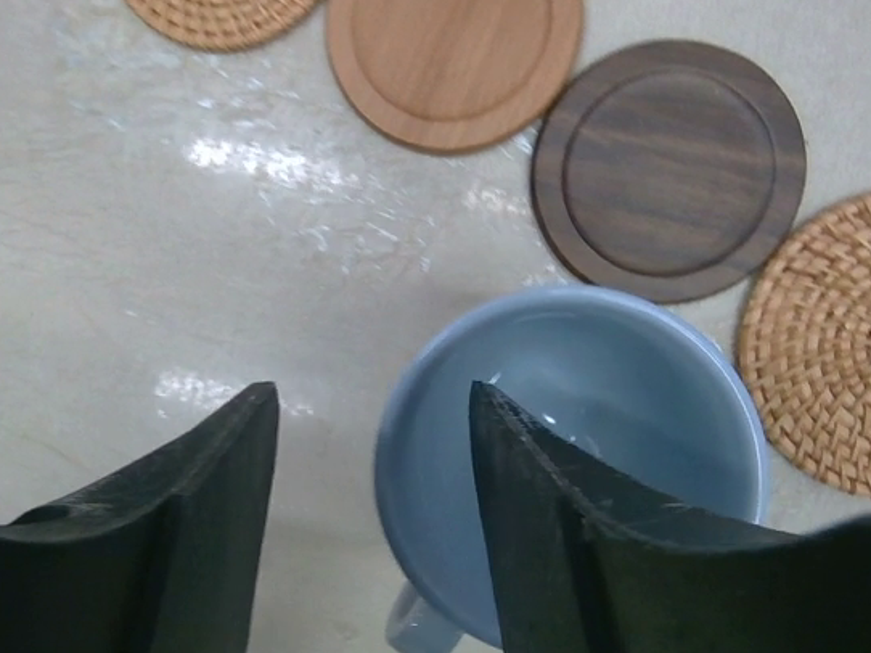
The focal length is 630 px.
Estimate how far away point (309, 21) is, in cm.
23.3
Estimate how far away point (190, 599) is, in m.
0.08
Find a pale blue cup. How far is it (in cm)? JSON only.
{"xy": [601, 364], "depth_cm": 15.7}
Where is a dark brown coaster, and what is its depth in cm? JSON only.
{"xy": [670, 166], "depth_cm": 21.4}
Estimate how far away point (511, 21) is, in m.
0.22
